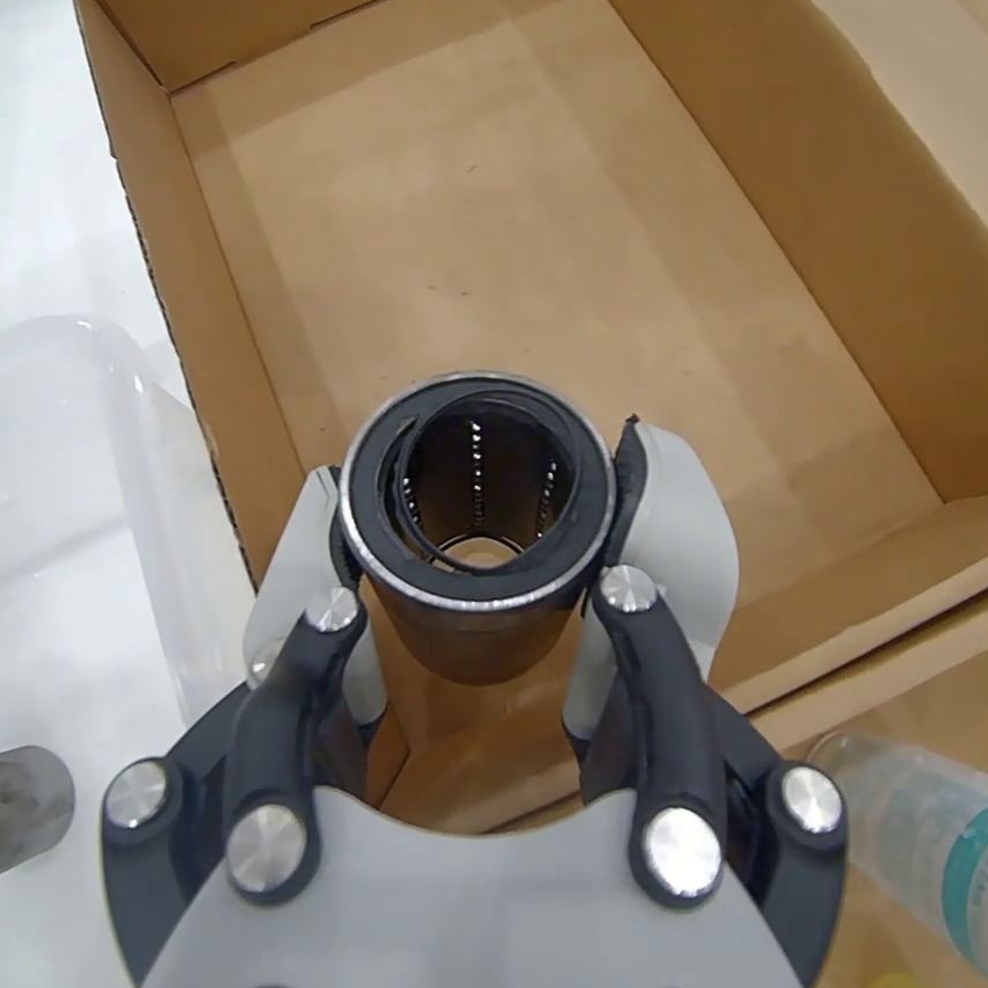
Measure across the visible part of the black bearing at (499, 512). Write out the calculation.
Physical size ≈ 5.1 cm
Edges: (373, 583), (608, 452)
Size in the image = √((608 - 373)² + (583 - 452)²) = 269 px
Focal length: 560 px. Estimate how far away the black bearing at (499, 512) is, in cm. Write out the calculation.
Distance from the camera = focal length · physical size / size in the image = 560 · 5.1 / 269 = 10.6 cm
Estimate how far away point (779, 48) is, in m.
0.17
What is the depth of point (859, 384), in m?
0.20
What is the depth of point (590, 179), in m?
0.22
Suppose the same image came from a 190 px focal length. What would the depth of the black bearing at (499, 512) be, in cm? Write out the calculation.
Distance from the camera = focal length · physical size / size in the image = 190 · 5.1 / 269 = 3.6 cm
